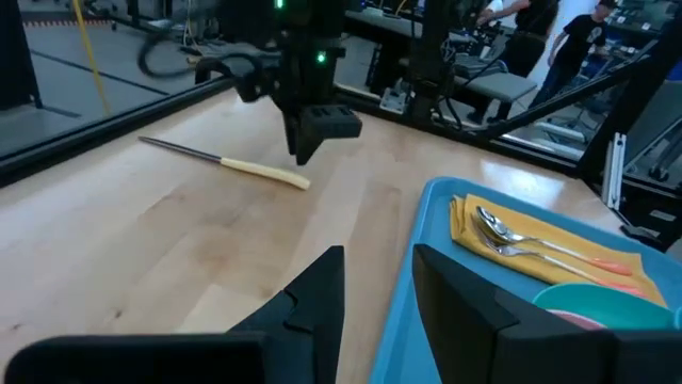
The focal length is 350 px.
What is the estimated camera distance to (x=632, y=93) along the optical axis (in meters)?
0.61

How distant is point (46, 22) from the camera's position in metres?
3.44

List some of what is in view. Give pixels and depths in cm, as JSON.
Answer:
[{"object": "pale yellow handle", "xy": [263, 171], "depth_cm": 40.4}, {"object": "table", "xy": [362, 235], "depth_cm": 35.9}]

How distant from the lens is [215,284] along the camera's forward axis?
0.26 meters

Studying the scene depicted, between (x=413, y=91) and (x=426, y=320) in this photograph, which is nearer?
(x=426, y=320)

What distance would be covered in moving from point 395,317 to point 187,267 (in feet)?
0.53

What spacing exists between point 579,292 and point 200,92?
1.885ft

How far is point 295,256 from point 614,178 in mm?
627

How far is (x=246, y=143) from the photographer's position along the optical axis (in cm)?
47.2

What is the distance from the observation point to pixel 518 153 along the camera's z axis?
2.299ft

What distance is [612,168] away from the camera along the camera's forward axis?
2.057ft

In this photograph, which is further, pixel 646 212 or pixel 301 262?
pixel 646 212

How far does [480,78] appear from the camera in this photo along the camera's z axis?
1.00 m

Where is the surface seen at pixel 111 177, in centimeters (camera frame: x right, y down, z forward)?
(-22.9, -1.8, 33.6)

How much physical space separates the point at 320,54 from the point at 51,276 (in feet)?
0.93

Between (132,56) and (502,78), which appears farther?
(132,56)

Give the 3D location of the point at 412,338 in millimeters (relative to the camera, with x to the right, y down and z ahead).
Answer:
(52, 108, 260)

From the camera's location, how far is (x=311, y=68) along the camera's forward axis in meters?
0.35
